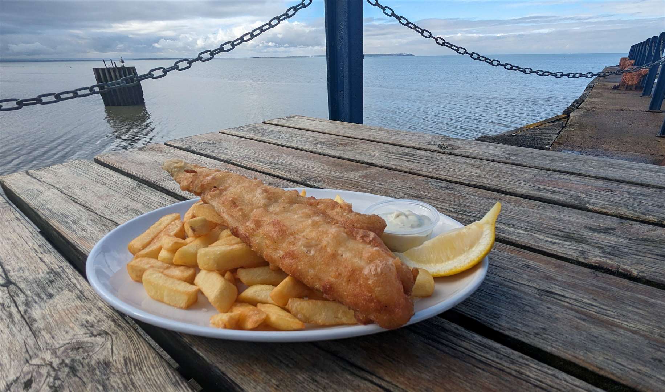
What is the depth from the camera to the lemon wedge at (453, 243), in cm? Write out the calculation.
Edge pixels: (400, 259), (501, 206)
Physical size across the view: about 11.9 cm
Size in pixels = sqrt((501 - 400)^2 + (259 - 206)^2) = 114 px
Focal length: about 400 px
Depth = focal length * physical size / size in pixels = 400 * 11.9 / 114 = 41.8 cm
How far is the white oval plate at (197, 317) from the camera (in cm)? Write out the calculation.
Edge pixels: (85, 264), (487, 264)
Physical size across the view: about 37.5 cm
Size in pixels = 487 - 85 = 402 px
Depth = focal length * physical size / size in pixels = 400 * 37.5 / 402 = 37.3 cm
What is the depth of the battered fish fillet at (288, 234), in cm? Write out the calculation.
Edge pixels: (170, 159), (411, 317)
Physical size across the view: about 26.1 cm
Size in pixels = sqrt((411 - 170)^2 + (317 - 159)^2) = 288 px
Depth = focal length * physical size / size in pixels = 400 * 26.1 / 288 = 36.2 cm
